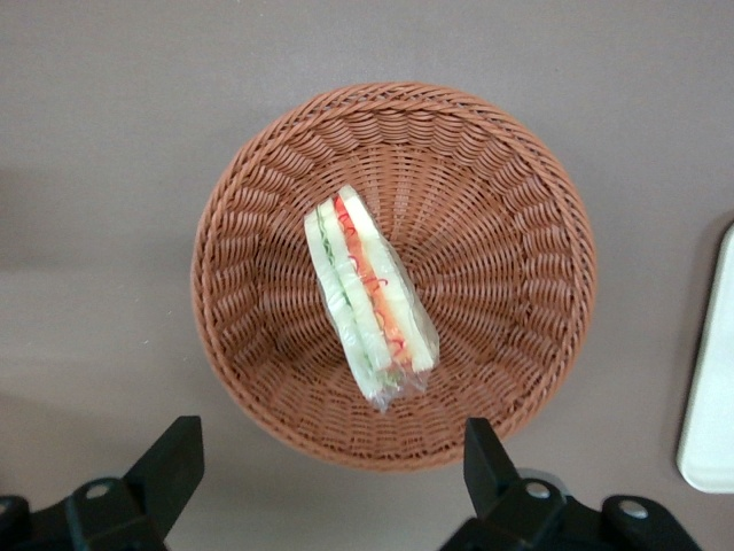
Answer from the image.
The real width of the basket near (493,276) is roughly 28.7 centimetres.
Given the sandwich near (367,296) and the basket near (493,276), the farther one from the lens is the basket.
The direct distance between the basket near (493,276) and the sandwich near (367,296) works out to 13.2 centimetres.
